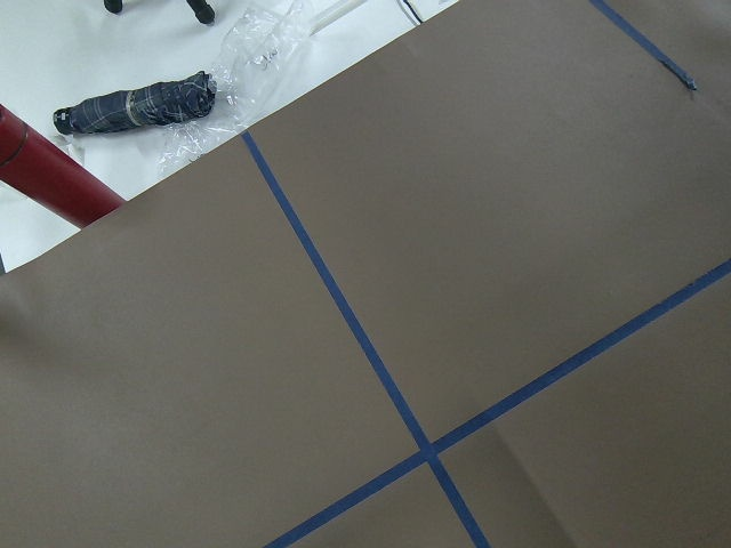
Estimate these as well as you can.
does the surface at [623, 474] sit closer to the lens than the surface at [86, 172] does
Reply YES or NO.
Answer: YES.
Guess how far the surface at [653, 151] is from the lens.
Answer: About 49.8 cm from the camera.
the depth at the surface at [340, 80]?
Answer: Estimated at 59.9 cm.
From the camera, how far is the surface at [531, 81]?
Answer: Approximately 54.9 cm.
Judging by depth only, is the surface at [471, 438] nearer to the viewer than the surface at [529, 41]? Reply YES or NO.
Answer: YES.
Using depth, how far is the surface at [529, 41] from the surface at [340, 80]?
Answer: Roughly 20.7 cm.
